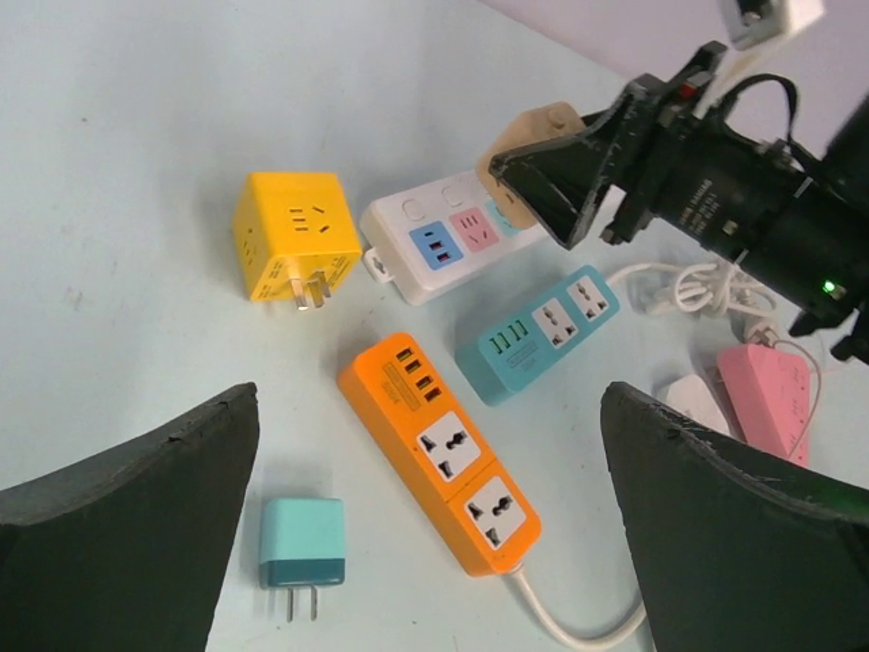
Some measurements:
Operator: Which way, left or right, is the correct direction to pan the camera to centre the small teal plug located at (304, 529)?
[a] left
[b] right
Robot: [a] left
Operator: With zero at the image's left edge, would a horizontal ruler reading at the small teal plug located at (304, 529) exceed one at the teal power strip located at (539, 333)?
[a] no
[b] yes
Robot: [a] no
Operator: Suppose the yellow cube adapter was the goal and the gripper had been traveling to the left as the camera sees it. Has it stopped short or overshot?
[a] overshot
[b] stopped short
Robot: [b] stopped short
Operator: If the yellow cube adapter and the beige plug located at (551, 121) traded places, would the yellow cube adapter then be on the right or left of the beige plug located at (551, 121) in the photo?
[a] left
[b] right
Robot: [b] right
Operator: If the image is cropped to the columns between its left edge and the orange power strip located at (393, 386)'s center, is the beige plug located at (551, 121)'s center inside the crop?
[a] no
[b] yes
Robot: [a] no
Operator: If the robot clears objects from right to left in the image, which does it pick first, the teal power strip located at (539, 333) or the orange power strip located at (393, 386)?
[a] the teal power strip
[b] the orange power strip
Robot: [a] the teal power strip
